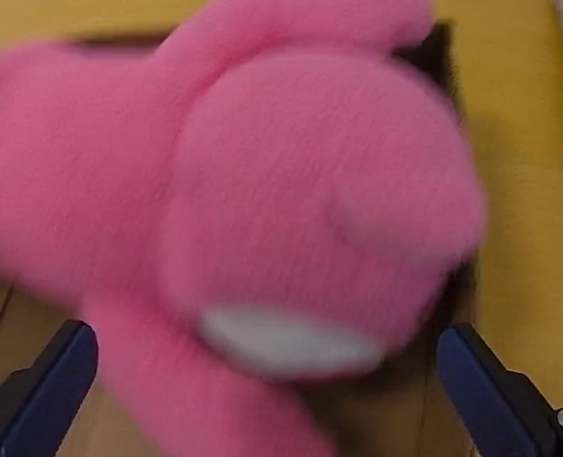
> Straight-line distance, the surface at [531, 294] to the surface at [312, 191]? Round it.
17cm
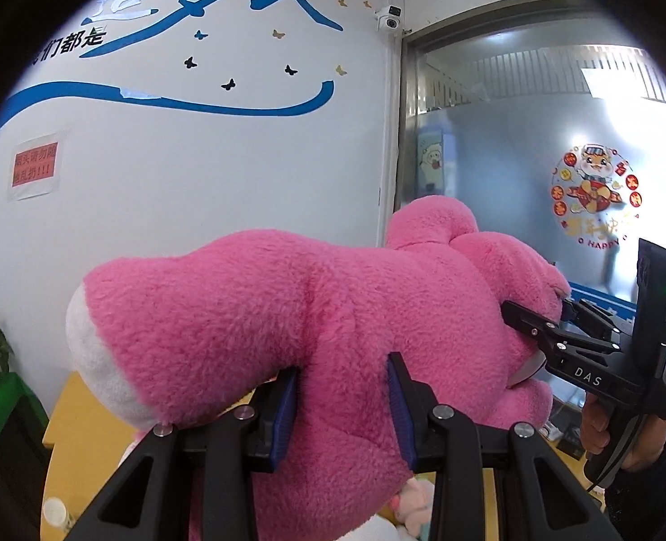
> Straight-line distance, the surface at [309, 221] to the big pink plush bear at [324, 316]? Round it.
89cm
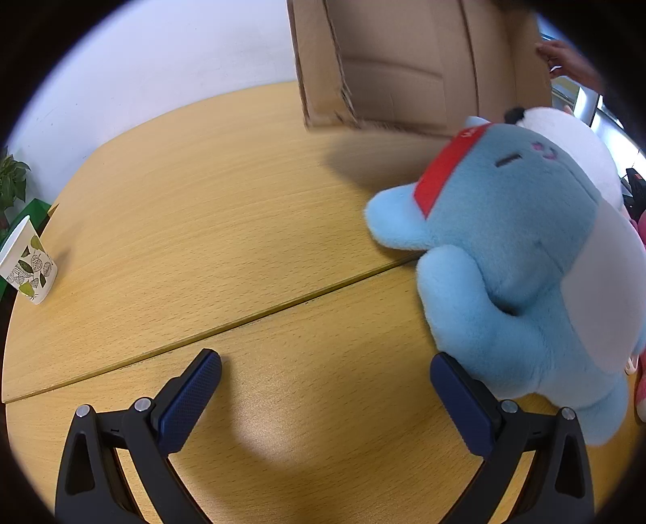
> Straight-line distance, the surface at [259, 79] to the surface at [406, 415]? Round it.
87cm
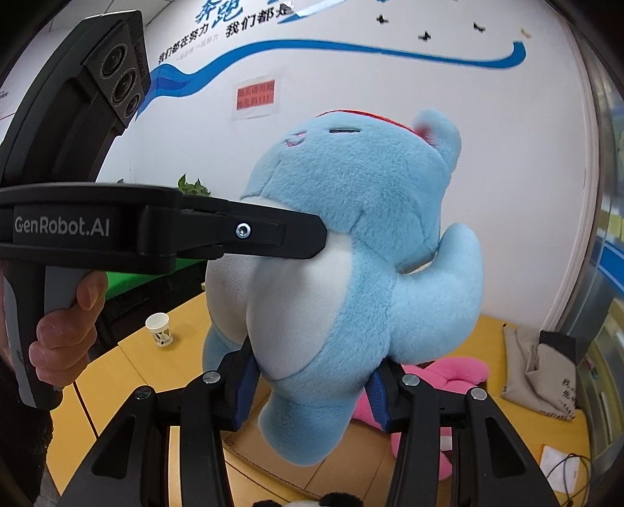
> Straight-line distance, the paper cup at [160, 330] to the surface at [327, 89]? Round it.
95cm
